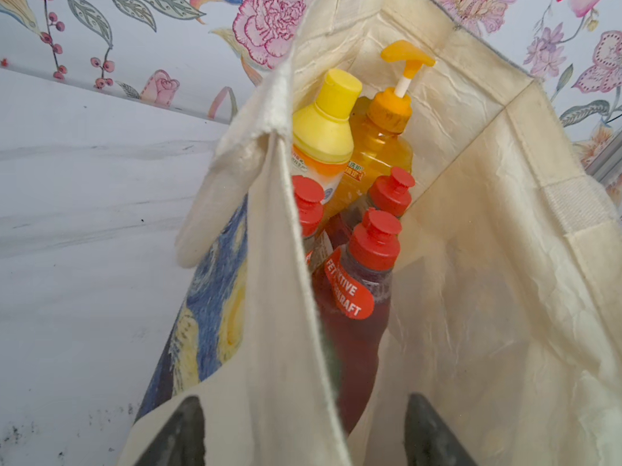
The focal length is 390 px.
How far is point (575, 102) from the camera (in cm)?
77.3
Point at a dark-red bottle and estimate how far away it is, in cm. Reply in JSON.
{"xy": [352, 280], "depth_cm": 22.5}
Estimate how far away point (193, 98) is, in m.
0.635
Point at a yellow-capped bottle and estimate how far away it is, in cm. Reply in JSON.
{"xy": [321, 122], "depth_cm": 28.1}
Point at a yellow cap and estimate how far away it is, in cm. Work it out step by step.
Pixel: (340, 90)
Endpoints: (329, 115), (347, 72)
Size in pixels = √((347 - 329)² + (115 - 72)²) = 47 px
Physical size ≈ 3.1 cm
Distance from the camera = focal length · physical size / size in pixels = 390 · 3.1 / 47 = 25.7 cm
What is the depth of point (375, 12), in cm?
30.7
